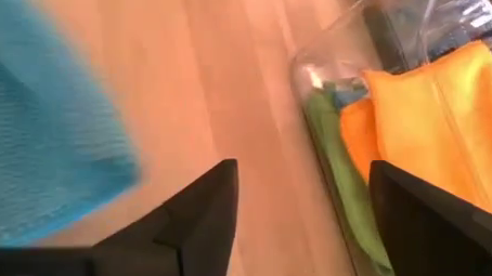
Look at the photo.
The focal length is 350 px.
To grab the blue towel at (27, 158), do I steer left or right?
It's left for the blue towel at (27, 158).
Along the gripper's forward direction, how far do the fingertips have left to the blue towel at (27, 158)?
7 mm forward.
